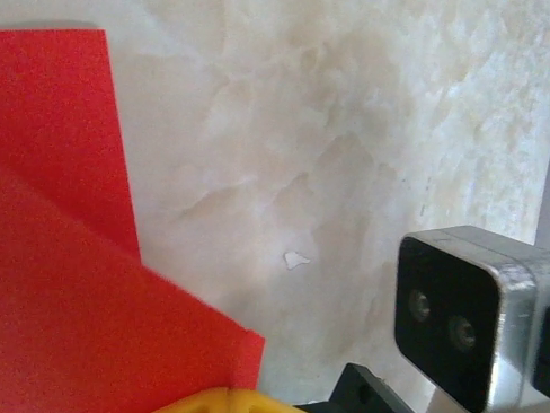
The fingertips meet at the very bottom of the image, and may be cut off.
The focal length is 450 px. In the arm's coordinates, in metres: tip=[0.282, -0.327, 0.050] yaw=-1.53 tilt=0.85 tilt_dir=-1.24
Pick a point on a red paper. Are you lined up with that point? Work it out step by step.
Red paper: pixel (45, 341)
Spot straight below the gripper: (132, 359)
Offset right in the picture ≈ -0.029 m
Offset up in the picture ≈ 0.020 m
Picture right, in the arm's axes = (cos(yaw), sin(yaw)) = (cos(-1.53), sin(-1.53)) = (0.041, -0.999)
Picture up, in the arm's axes = (-sin(yaw), cos(yaw)) = (0.999, 0.041)
Move = offset right × picture right + offset up × picture up = -0.029 × (0.041, -0.999) + 0.020 × (0.999, 0.041) = (0.019, 0.030) m
New position = tip + move = (0.282, -0.327) + (0.019, 0.030) = (0.301, -0.297) m
Distance to move = √(0.019² + 0.030²) = 0.036 m
Lined up (within 0.02 m)? 0.036 ≥ 0.02, so no
